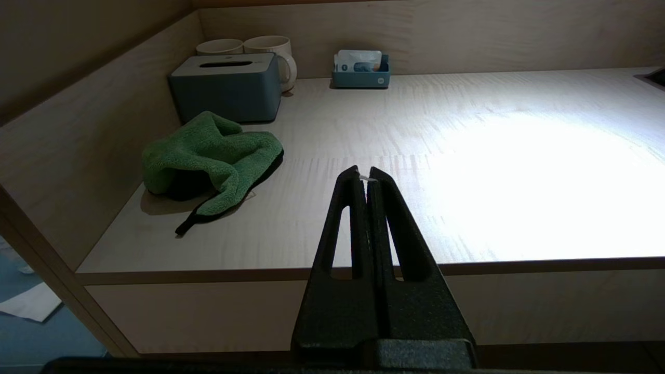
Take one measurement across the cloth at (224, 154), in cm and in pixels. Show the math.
Real size ≈ 15.2 cm
Opposite edges: (162, 196), (259, 131)
Apparent size = √((259 − 162)² + (196 − 131)²) = 117 px
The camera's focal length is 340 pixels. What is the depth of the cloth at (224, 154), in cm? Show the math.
Depth = focal length × real size / apparent size = 340 × 15.2 / 117 = 44.2 cm
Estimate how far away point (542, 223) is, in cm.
37.3
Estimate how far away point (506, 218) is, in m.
0.38
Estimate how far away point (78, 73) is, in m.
0.37
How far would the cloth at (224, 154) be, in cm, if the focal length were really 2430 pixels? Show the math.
Depth = focal length × real size / apparent size = 2430 × 15.2 / 117 = 315.7 cm
